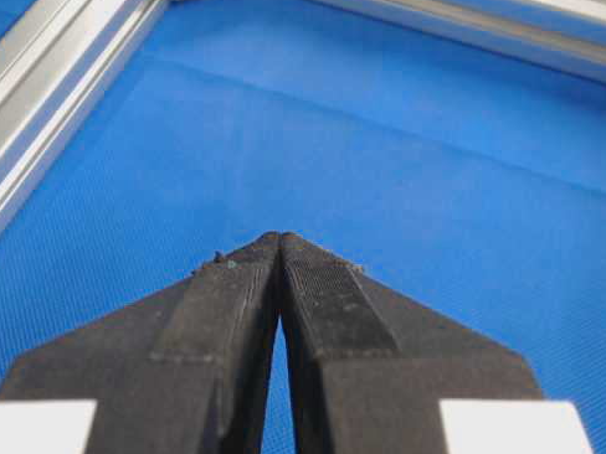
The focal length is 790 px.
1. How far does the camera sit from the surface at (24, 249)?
Somewhere near 25.5 centimetres.
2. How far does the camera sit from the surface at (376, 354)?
Somewhere near 7.9 centimetres.
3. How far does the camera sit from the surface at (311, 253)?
Somewhere near 13.3 centimetres.
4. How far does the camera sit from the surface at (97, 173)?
Somewhere near 27.7 centimetres.
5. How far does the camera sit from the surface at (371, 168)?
Somewhere near 28.9 centimetres.
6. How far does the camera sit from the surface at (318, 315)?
Somewhere near 9.5 centimetres.
